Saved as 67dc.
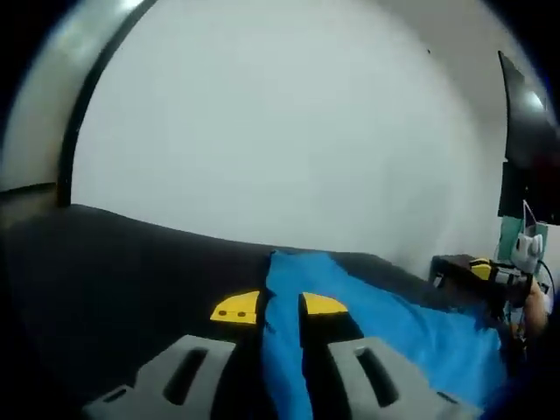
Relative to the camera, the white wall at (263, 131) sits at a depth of 50.3 cm.
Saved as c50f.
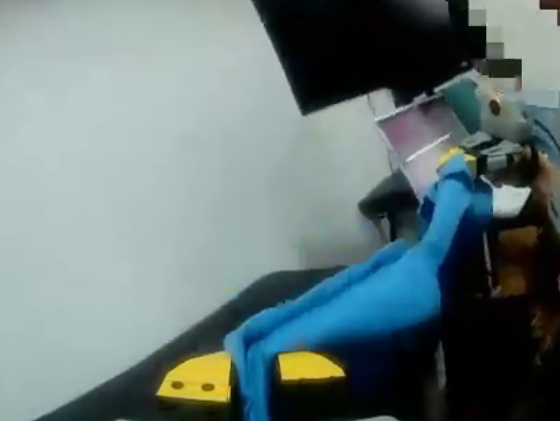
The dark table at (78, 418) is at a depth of 44.2 cm.
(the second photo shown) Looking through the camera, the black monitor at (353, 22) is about 55.4 cm away.
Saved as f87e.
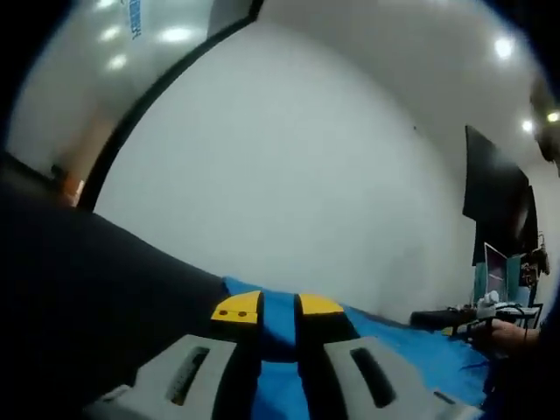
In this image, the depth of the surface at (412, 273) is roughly 101.7 cm.
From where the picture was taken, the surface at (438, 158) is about 151.2 cm away.
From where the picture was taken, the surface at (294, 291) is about 68.5 cm away.
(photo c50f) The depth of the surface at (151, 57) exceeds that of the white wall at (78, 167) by 21.0 cm.
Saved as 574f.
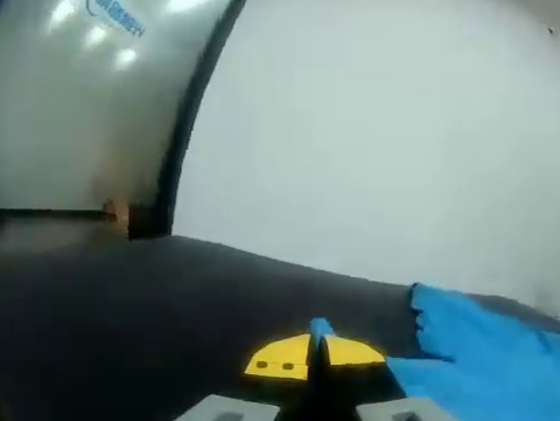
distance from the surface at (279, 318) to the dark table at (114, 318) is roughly 21.2 cm
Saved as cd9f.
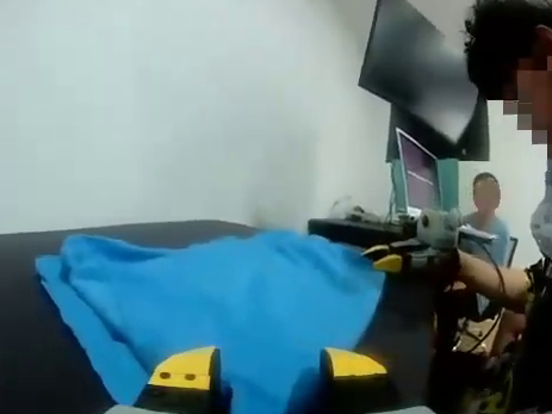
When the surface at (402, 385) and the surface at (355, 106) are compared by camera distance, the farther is the surface at (355, 106).
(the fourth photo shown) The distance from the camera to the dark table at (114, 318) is 20.4 cm.
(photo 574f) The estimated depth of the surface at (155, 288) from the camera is 31.8 cm.
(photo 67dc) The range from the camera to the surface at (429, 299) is 32.4 cm.
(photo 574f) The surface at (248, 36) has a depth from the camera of 77.7 cm.
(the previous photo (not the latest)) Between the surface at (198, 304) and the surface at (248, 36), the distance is 91.7 cm.
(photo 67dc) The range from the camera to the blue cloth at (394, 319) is 22.7 cm.
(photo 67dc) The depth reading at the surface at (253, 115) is 48.5 cm.
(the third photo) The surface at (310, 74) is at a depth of 89.4 cm.
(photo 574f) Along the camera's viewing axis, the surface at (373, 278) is 66.9 cm out.
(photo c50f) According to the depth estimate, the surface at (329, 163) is 142.2 cm from the camera.
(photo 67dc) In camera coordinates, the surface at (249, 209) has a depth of 53.3 cm.
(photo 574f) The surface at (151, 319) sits 23.0 cm from the camera.
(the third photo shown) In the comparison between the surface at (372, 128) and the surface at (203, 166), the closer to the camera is the surface at (203, 166).
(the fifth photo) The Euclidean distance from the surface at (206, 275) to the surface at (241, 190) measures 74.7 cm.
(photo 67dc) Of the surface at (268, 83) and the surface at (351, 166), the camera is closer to the surface at (268, 83).
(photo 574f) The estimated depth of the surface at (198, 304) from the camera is 30.5 cm.
